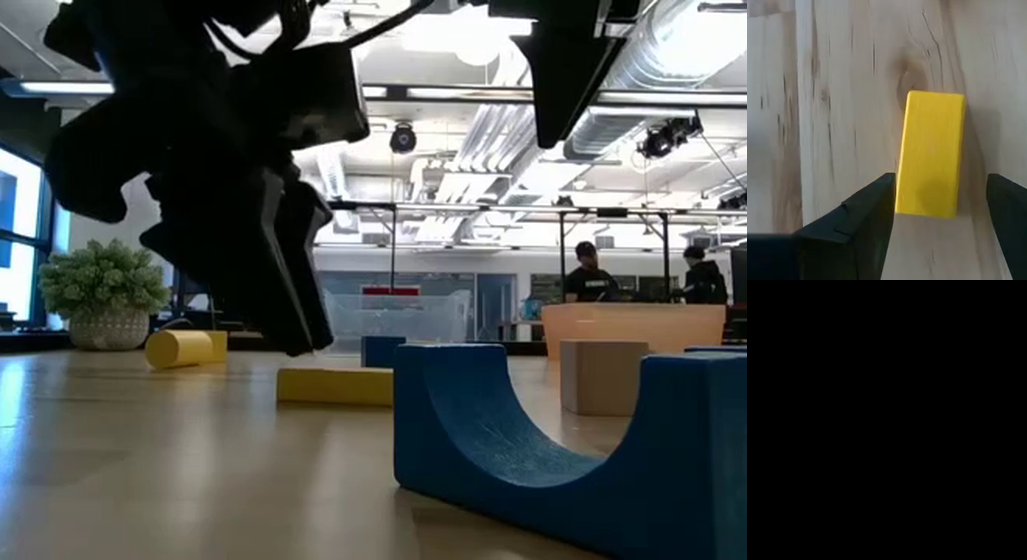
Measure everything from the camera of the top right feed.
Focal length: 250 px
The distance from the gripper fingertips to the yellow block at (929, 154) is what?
1.6 cm
